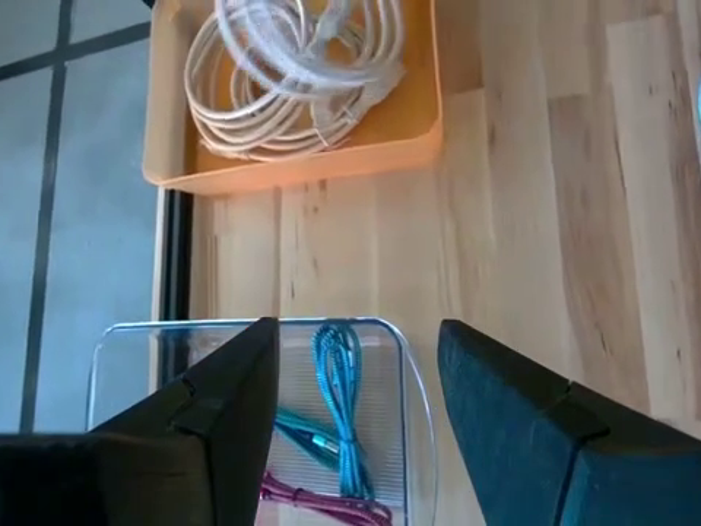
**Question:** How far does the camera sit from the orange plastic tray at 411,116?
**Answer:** About 39.7 cm.

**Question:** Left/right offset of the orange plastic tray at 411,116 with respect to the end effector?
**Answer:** Roughly 6.4 cm right.

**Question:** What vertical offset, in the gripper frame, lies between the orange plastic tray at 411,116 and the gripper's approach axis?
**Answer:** Estimate: 3.9 cm up.

